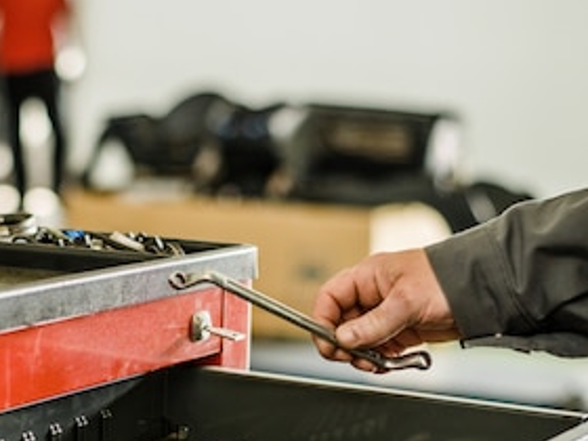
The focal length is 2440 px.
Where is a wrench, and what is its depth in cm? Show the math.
Pixel: (299, 320)
Edge pixels: (177, 271), (427, 368)
Size in pixels = sqrt((427 - 177)^2 + (368 - 271)^2) = 268 px
Real size: about 18.0 cm
Depth = focal length * real size / size in pixels = 2440 * 18.0 / 268 = 163.9 cm
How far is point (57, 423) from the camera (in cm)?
157.9
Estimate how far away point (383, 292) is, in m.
1.648
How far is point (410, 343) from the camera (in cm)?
165.5
